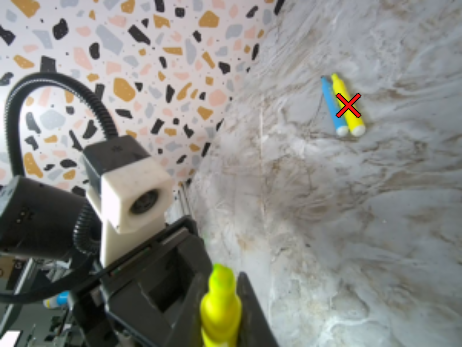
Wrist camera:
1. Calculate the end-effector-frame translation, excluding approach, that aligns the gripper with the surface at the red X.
right: 18 centimeters, then up: 4 centimeters
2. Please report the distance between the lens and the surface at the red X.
26 centimeters
